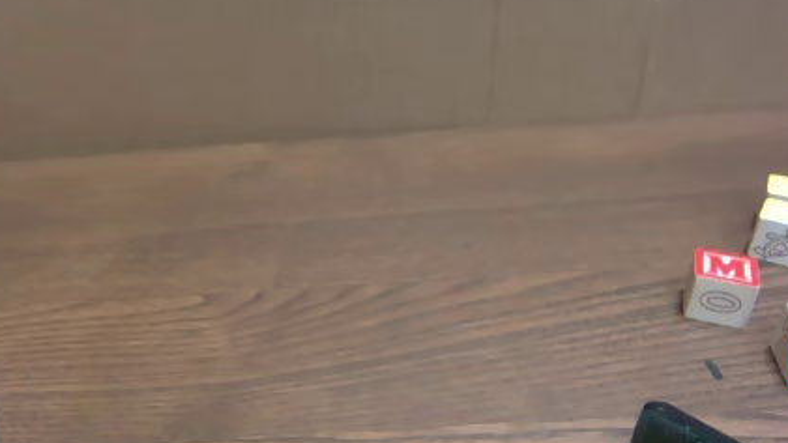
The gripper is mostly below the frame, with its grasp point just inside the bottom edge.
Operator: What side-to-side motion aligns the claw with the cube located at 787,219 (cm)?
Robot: 30.0 to the right
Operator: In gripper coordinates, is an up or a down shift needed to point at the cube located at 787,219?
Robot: down
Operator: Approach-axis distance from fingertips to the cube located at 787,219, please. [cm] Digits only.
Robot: 26.6
